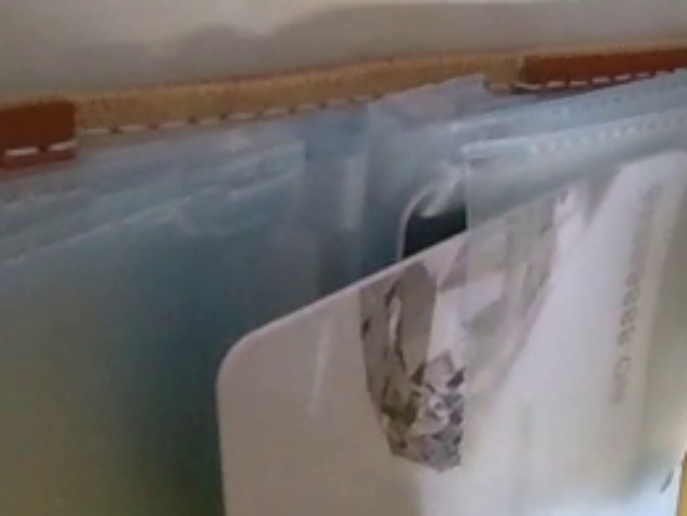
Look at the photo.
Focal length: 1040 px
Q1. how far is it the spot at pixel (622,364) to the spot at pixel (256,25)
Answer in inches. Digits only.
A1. 2.1

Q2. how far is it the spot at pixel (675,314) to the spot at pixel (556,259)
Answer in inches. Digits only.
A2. 1.0

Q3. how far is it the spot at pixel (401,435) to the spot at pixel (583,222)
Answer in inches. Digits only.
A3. 1.0

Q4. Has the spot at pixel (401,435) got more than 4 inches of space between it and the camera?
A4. No

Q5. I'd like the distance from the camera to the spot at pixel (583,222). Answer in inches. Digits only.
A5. 3.6

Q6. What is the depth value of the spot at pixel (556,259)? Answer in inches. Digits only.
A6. 3.6

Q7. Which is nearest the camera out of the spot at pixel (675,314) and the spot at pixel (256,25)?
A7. spot at pixel (256,25)

